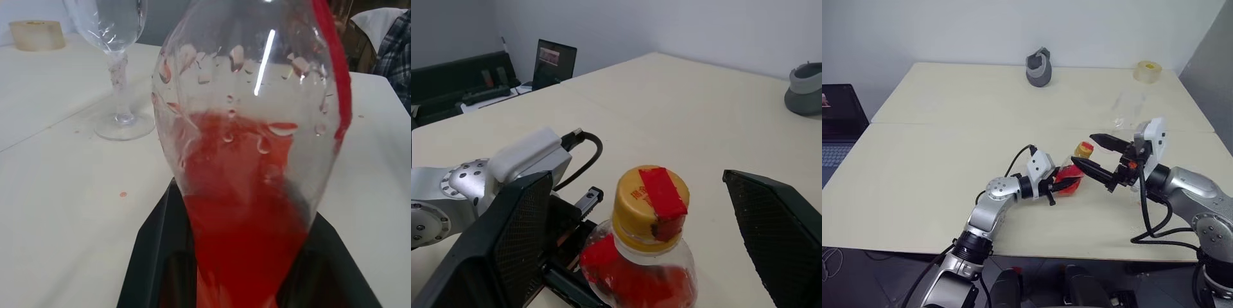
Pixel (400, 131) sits 13 in from the camera.
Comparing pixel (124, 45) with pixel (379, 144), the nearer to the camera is pixel (124, 45).
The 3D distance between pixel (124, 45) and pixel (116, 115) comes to 4 in.
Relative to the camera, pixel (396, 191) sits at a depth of 9 in.
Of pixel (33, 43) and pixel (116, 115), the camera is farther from pixel (33, 43).
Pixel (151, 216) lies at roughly 3 in from the camera.
